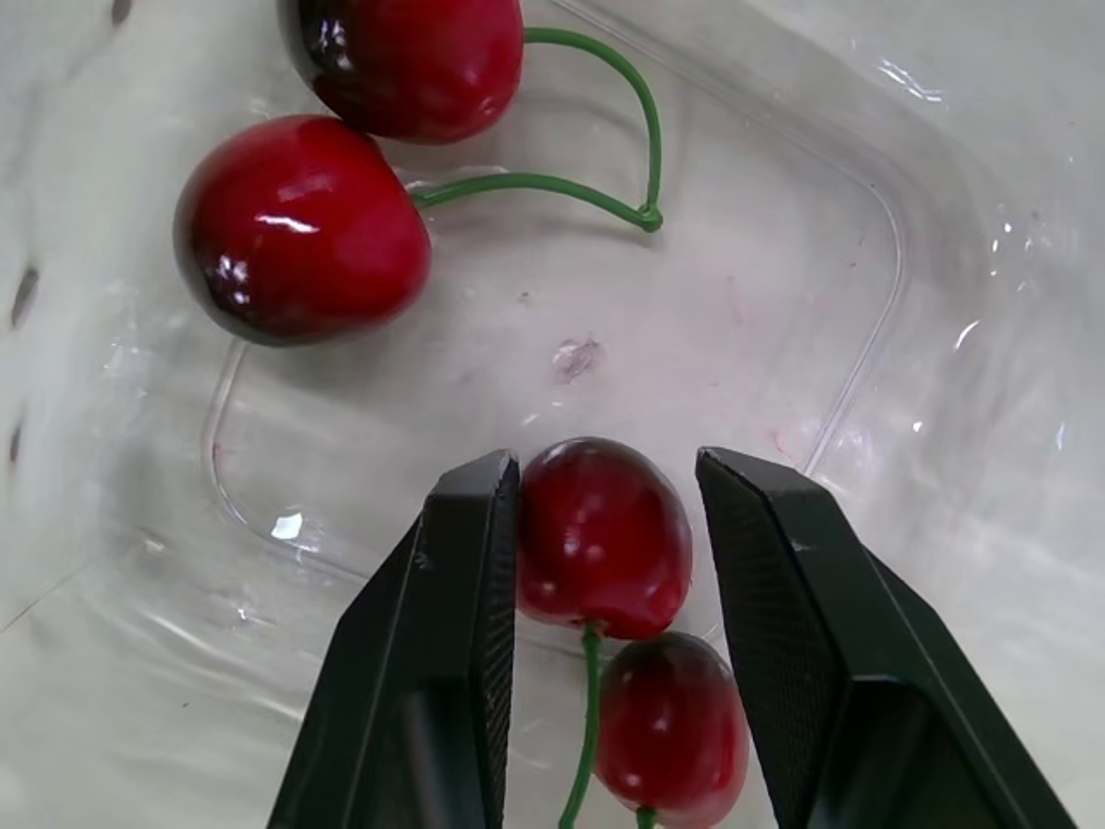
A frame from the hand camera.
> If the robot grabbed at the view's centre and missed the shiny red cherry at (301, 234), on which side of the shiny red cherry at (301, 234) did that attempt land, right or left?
Right
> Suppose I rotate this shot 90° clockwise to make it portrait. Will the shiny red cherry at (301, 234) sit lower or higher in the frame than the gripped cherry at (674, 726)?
Higher
